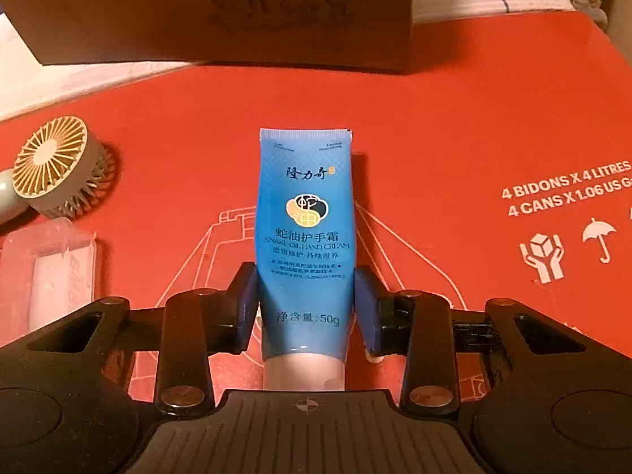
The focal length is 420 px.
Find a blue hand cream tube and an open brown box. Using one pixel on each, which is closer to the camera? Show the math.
Blue hand cream tube: at (304, 224), depth ≈ 15.3 cm
Open brown box: at (217, 8), depth ≈ 24.9 cm
Compare the depths: 15.3 < 24.9
Closer to the camera: blue hand cream tube
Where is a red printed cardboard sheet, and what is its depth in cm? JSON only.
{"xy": [505, 121], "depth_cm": 23.1}
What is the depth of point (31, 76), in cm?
33.8
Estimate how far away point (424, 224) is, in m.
0.204
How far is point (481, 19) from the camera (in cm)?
28.5
